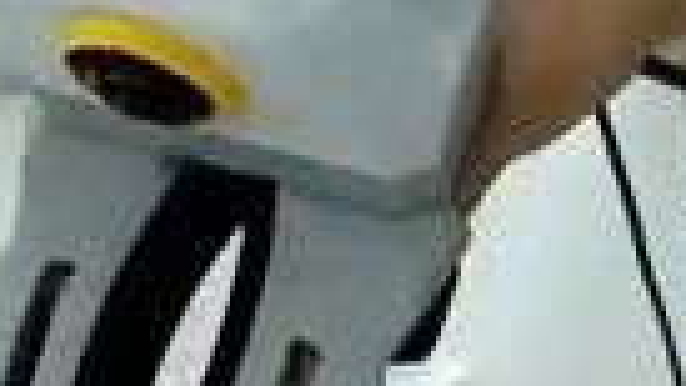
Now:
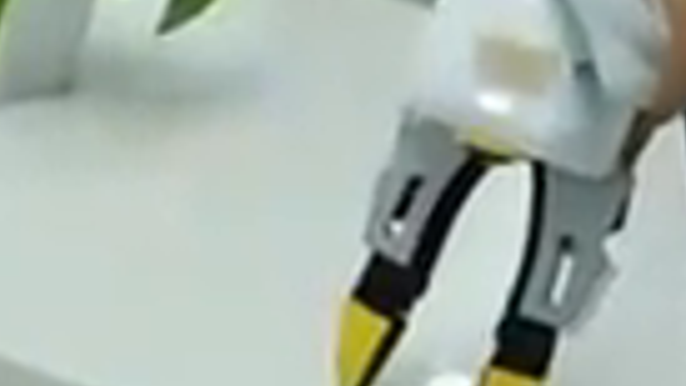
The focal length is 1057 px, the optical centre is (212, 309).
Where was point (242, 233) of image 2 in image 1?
hidden
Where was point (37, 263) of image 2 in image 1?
hidden
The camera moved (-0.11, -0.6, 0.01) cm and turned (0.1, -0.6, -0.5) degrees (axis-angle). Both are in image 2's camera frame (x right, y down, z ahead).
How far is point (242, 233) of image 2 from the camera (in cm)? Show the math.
In image 1: hidden, so can't triangulate
Depth: about 58.9 cm
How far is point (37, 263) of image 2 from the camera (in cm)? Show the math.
In image 1: hidden, so can't triangulate
Depth: about 49.2 cm
